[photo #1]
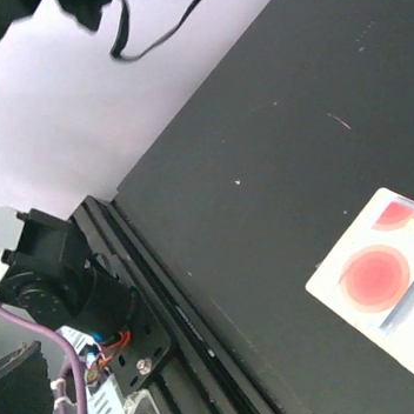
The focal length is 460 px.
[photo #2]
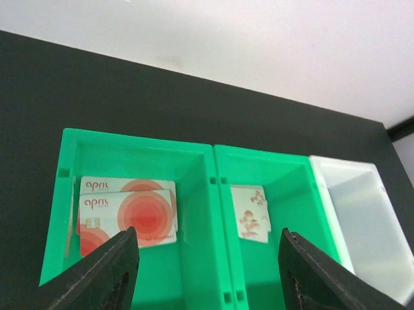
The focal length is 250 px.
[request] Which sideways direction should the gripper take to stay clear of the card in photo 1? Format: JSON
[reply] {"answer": "left"}
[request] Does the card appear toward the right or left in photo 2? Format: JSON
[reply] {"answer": "left"}
